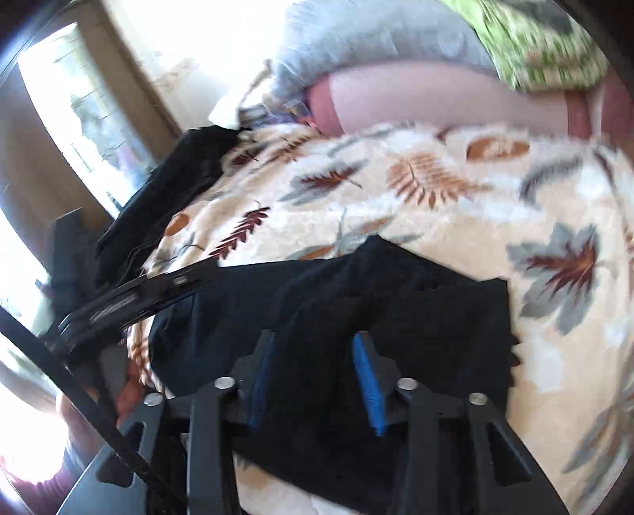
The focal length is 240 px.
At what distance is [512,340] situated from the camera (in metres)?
0.14

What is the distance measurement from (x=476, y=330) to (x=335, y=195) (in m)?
0.28

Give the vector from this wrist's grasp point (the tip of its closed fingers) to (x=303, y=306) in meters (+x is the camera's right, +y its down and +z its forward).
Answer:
(-0.010, -0.004, 0.100)

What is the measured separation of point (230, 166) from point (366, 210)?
0.51 metres

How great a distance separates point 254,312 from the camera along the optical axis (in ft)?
0.79

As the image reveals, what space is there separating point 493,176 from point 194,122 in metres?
1.47

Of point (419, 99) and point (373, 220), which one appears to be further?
point (419, 99)

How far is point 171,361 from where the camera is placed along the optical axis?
0.751 ft

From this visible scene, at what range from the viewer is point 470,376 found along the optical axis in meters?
0.13

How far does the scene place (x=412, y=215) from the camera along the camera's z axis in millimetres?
274

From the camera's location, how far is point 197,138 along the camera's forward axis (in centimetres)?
59.9

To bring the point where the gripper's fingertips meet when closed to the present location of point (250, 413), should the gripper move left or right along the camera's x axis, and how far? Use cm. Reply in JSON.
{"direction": "left", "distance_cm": 2.1}

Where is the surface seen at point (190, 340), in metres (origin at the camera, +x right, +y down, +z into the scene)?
(-0.138, 0.075, 0.241)

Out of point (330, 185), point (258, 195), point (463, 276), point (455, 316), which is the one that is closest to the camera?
point (455, 316)

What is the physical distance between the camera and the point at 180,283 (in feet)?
0.52

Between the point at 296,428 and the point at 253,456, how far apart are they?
4.9 cm

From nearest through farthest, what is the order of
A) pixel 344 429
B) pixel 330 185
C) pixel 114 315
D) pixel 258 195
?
pixel 114 315, pixel 344 429, pixel 330 185, pixel 258 195

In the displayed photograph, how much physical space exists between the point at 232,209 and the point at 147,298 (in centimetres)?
34.5

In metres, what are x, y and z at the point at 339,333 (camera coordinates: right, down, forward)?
(0.020, 0.046, 0.180)

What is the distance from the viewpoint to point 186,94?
3.002ft

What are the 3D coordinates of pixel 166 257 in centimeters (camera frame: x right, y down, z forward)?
(-30.6, -3.2, 44.2)

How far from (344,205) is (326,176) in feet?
0.37

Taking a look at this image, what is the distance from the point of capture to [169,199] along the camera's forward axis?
54.9 centimetres

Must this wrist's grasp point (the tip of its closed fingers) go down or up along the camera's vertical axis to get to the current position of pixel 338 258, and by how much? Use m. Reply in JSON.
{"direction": "up", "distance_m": 0.051}

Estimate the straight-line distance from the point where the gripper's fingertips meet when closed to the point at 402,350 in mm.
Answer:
73

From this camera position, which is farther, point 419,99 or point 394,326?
point 419,99

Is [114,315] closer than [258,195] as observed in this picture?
Yes
